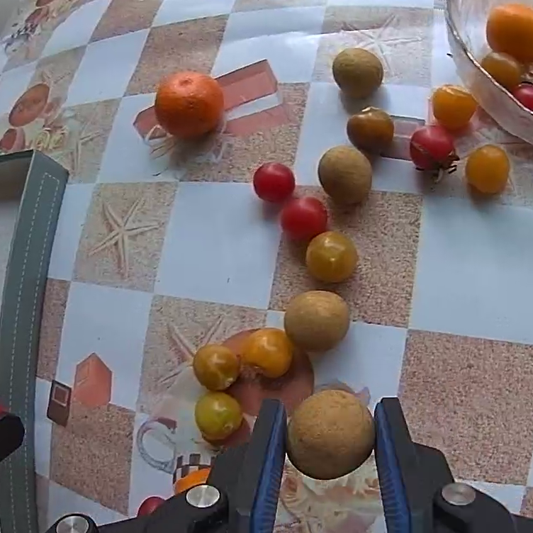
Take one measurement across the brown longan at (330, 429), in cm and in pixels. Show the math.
Actual size ≈ 2.6 cm
Opposite edges: (330, 387), (330, 479)
Size in pixels = 479 − 387 = 92 px
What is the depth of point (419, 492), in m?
0.080
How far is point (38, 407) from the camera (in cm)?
22.8
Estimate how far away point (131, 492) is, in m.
0.208
